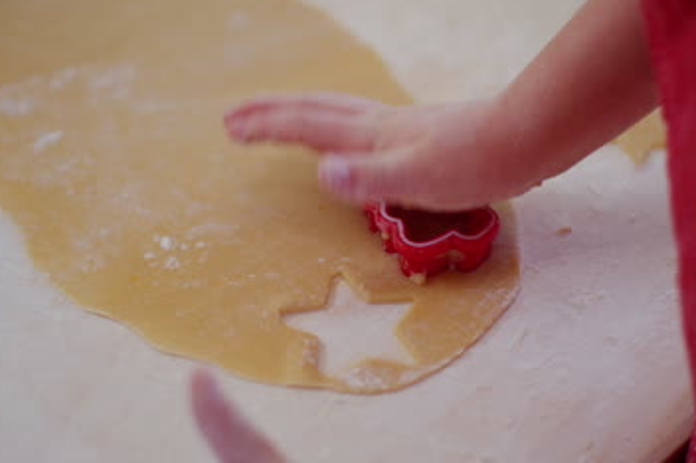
From the lens, the red cookie cutter near (434, 238) is about 50.2 centimetres away.
